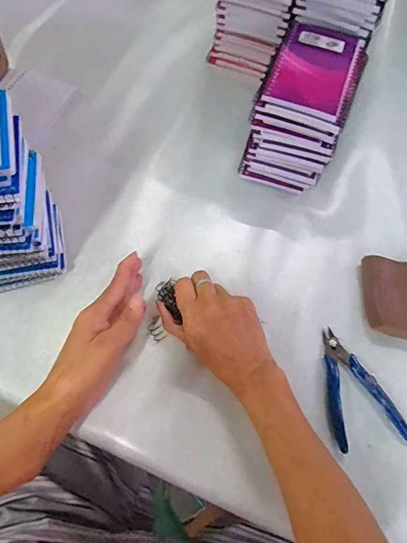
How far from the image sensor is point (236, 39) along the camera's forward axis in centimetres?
55.6

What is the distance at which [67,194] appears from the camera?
47.7 cm

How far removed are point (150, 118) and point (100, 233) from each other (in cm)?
18.8

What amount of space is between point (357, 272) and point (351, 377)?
12.2 centimetres

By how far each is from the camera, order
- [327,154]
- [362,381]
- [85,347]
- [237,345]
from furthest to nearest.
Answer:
[327,154], [362,381], [237,345], [85,347]

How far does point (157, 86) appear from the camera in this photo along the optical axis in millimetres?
567

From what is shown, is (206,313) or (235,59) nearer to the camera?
(206,313)

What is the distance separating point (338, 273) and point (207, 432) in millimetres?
227

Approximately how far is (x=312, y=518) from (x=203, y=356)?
0.504ft

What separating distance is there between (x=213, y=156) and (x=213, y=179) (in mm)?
34

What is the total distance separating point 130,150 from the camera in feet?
1.690

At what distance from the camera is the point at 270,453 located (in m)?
0.330

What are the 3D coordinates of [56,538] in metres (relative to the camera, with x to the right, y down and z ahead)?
(-0.166, 0.301, 0.446)

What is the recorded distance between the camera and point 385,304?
0.426m

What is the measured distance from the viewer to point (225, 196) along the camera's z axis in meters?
0.498

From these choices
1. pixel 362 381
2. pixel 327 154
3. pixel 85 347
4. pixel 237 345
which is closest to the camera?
pixel 85 347

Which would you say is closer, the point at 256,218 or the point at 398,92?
the point at 256,218

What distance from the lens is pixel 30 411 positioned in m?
0.317

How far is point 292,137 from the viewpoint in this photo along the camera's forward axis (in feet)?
1.481

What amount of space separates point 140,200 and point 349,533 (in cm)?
38.7

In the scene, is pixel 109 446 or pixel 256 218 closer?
pixel 109 446

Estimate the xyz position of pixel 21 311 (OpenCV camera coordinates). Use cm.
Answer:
(-19.0, 4.2, 41.7)

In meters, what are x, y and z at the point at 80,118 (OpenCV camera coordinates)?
(-0.162, -0.203, 0.530)
